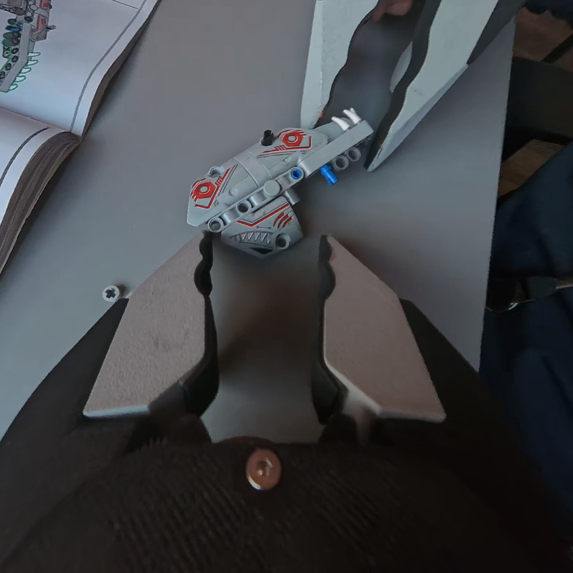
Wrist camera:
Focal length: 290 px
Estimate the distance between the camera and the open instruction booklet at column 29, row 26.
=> 14.4 cm
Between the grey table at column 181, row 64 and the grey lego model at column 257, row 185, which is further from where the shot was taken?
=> The grey table
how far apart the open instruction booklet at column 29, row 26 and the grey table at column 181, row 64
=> 8.3 cm
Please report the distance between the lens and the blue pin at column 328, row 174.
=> 15.1 cm
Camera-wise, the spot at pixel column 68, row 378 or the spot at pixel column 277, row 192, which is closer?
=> The spot at pixel column 68, row 378
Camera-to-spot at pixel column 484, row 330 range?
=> 25.7 cm
